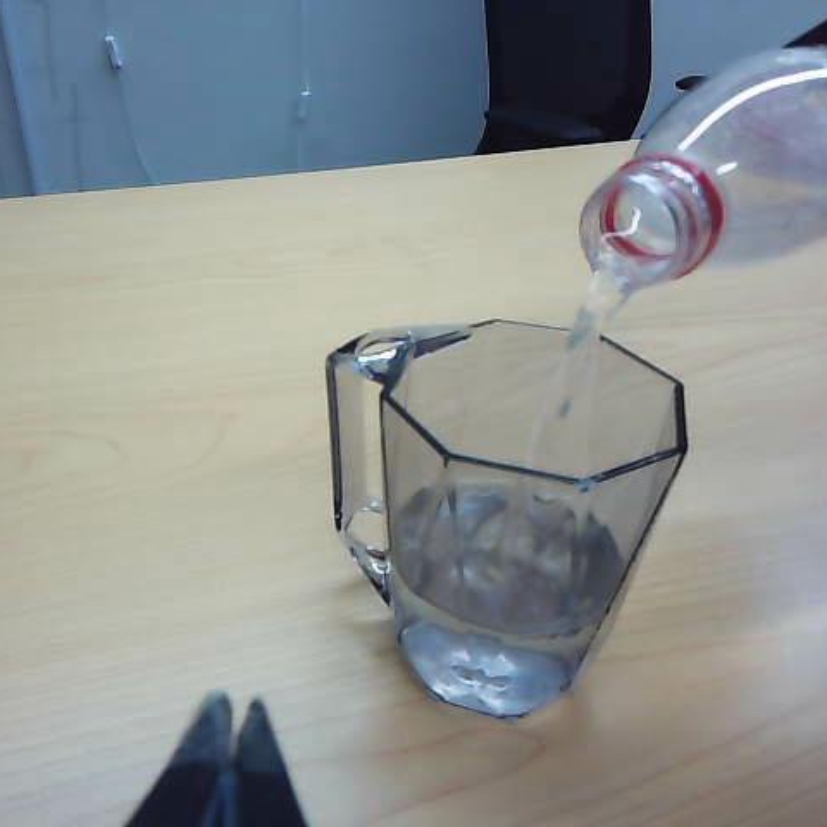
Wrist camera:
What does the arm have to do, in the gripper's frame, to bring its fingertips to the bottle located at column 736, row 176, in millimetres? 111 millimetres to the right, then 37 millimetres up, then 132 millimetres forward.
